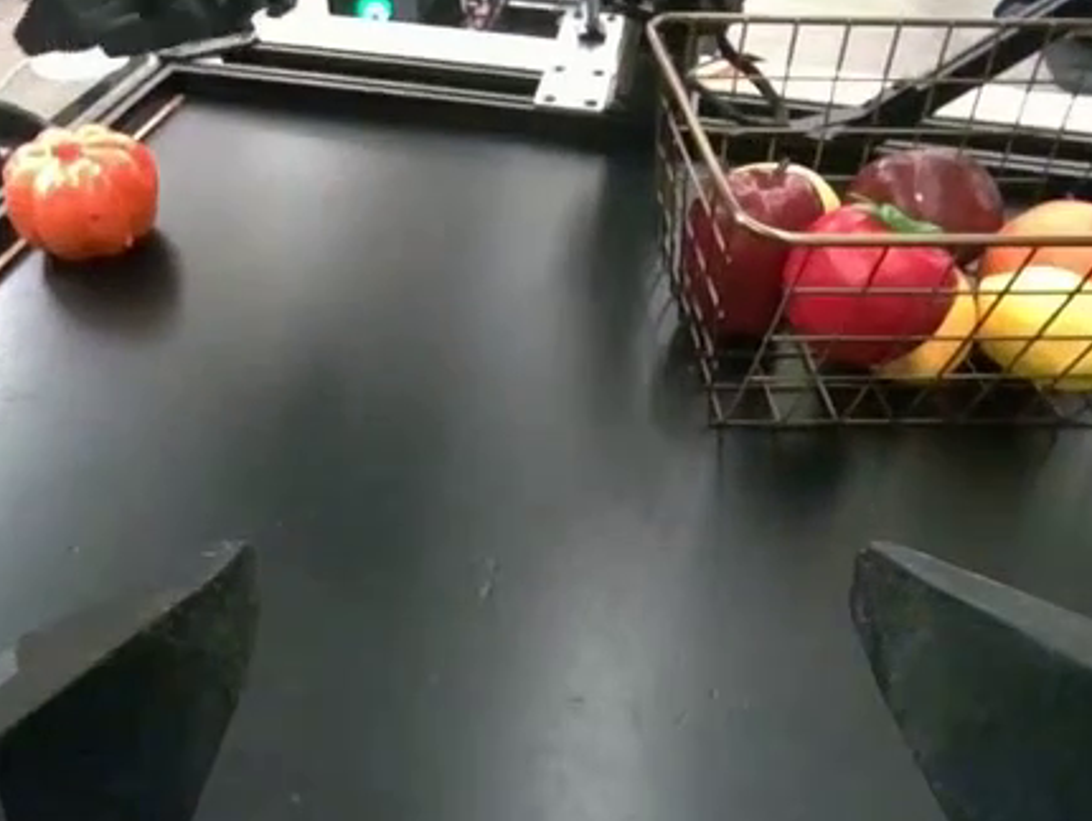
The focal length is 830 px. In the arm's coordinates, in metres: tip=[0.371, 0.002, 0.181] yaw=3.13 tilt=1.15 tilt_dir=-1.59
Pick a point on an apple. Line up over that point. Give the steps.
Apple: pixel (780, 191)
Where the gripper would land: below the picture
Error right in the picture ≈ 0.125 m
Error up in the picture ≈ 0.288 m
Picture right, in the arm's axes = (cos(yaw), sin(yaw)) = (cos(3.13), sin(3.13)) = (-1.000, 0.012)
Picture up, in the arm's axes = (-sin(yaw), cos(yaw)) = (-0.012, -1.000)
Move = error right · picture right + error up · picture up = 0.125 · (-1.000, 0.012) + 0.288 · (-0.012, -1.000) = (-0.128, -0.286) m
Target = tip + move = (0.371, 0.002) + (-0.128, -0.286) = (0.243, -0.284) m
Distance to move = √((-0.128)² + (-0.286)²) = 0.313 m
Lined up already (within 0.02 m)? 0.313 ≥ 0.02, so no
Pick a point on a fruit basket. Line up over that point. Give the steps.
Fruit basket: pixel (978, 240)
Where the gripper would land: below the picture
Error right in the picture ≈ 0.177 m
Error up in the picture ≈ 0.211 m
Picture right, in the arm's axes = (cos(yaw), sin(yaw)) = (cos(3.13), sin(3.13)) = (-1.000, 0.012)
Picture up, in the arm's axes = (-sin(yaw), cos(yaw)) = (-0.012, -1.000)
Move = error right · picture right + error up · picture up = 0.177 · (-1.000, 0.012) + 0.211 · (-0.012, -1.000) = (-0.180, -0.209) m
Target = tip + move = (0.371, 0.002) + (-0.180, -0.209) = (0.191, -0.207) m
Distance to move = √((-0.180)² + (-0.209)²) = 0.276 m
Lined up already (within 0.02 m)? 0.276 ≥ 0.02, so no
